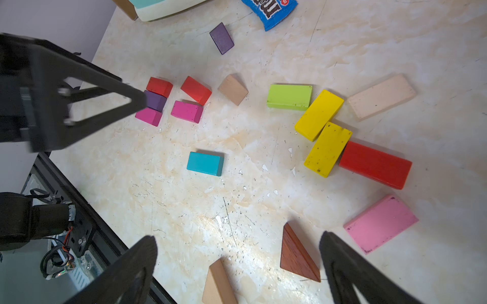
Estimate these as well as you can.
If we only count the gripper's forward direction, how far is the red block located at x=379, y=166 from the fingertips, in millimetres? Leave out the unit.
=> 98
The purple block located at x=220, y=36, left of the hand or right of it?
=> left
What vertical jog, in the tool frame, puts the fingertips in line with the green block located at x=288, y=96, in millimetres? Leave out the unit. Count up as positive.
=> 38
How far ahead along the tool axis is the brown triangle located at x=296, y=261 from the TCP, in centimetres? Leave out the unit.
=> 5.3
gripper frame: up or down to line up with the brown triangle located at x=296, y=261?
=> down
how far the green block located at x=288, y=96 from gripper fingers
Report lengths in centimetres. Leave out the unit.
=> 20.5
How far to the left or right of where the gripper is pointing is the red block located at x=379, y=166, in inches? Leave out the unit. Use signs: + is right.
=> 6.1
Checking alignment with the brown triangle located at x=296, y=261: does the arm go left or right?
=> right
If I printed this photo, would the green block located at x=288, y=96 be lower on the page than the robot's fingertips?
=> no
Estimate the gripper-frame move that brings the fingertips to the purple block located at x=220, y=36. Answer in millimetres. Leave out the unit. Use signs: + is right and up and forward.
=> [-34, 116, 305]
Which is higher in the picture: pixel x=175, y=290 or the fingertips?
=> the fingertips
